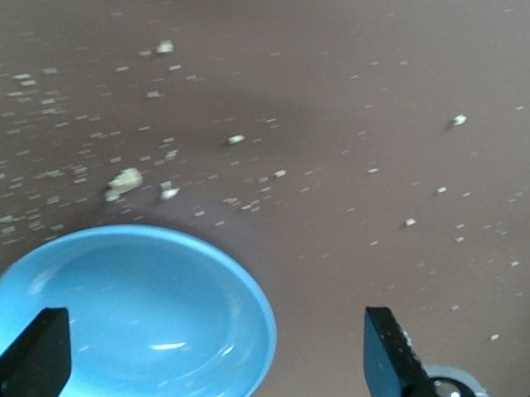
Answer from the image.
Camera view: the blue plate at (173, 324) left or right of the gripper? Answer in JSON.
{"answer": "left"}
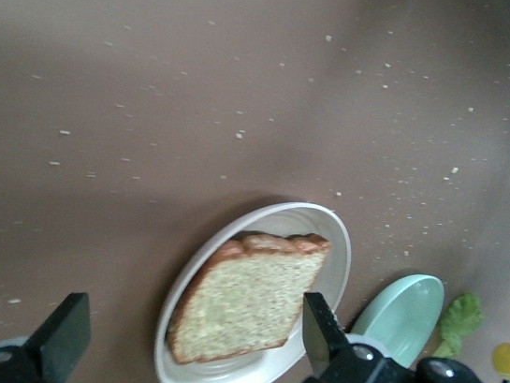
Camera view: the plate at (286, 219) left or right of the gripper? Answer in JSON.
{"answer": "right"}
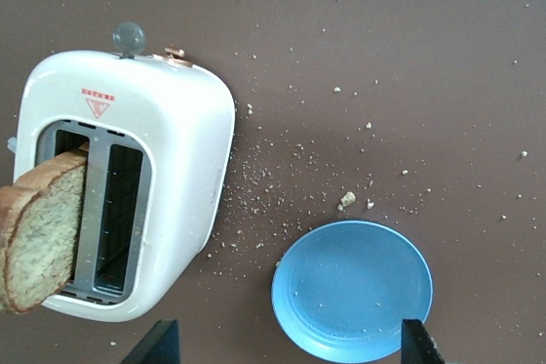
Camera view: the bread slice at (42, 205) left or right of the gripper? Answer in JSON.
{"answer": "left"}
